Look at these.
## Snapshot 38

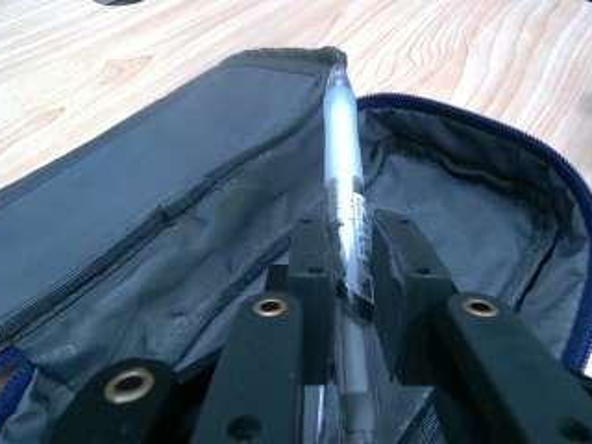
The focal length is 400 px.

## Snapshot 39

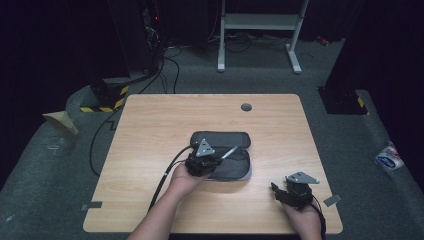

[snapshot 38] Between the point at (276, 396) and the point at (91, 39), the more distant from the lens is the point at (91, 39).
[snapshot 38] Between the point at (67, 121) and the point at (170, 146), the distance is 9.9 centimetres.
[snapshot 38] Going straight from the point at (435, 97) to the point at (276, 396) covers 24.5 centimetres.
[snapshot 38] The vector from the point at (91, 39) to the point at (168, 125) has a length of 14.7 centimetres.
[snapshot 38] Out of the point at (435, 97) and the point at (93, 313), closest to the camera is the point at (93, 313).
